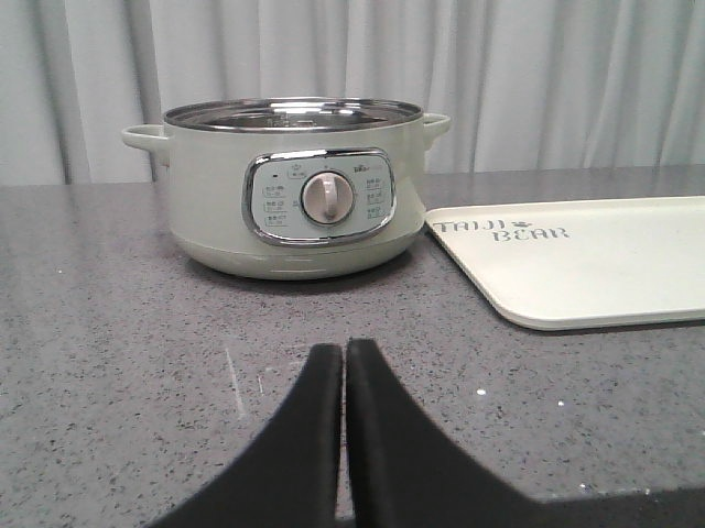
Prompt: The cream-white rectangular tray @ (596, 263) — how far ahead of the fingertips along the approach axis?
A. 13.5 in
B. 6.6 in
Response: A

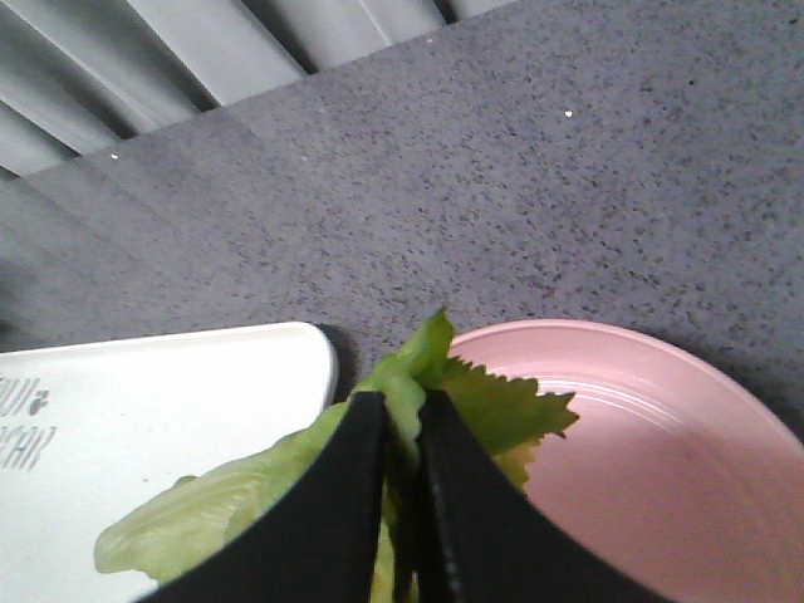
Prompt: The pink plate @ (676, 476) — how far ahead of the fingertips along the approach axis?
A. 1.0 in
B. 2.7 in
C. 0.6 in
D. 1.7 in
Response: B

